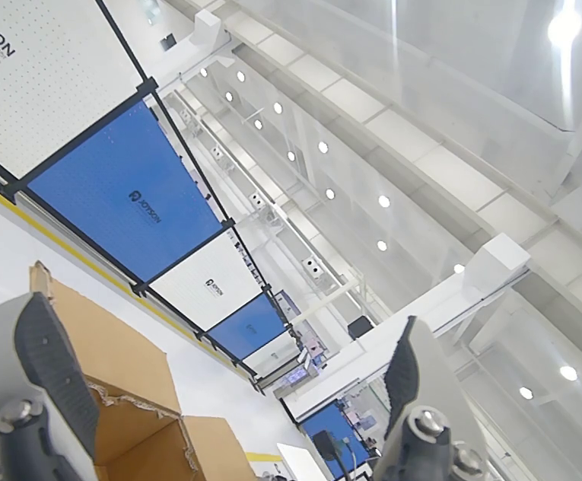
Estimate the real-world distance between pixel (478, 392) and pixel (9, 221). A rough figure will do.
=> 11.1 meters
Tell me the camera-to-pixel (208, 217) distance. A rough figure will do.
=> 3.4 meters
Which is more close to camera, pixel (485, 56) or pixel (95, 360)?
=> Pixel (95, 360)
